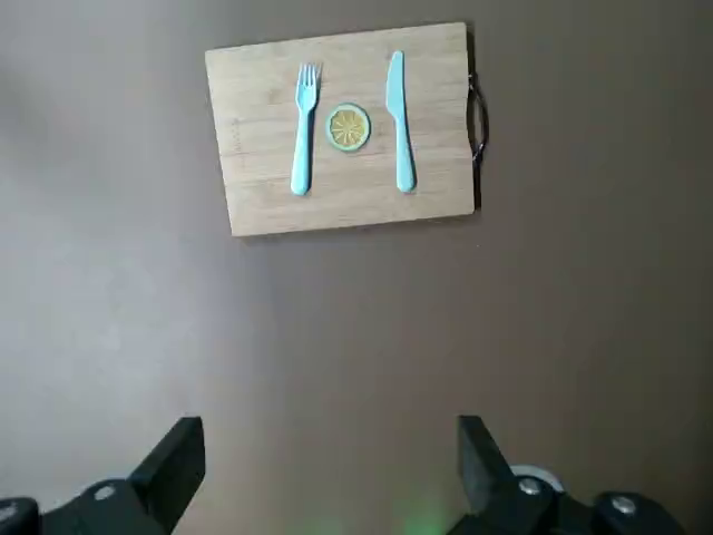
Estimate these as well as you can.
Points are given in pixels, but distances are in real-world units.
* **point x=220, y=505 distance from point x=417, y=152:** 24.7 inches
* **point x=220, y=505 depth:** 27.4 inches
* **point x=497, y=95 depth (from camera):** 21.7 inches
* **point x=417, y=152 range from camera:** 21.9 inches
* **point x=55, y=427 camera distance:** 26.6 inches
* **range to point x=524, y=262:** 23.5 inches
* **point x=555, y=290 depth value:** 23.8 inches
* **point-to-point distance point x=555, y=290–point x=55, y=427:** 31.1 inches
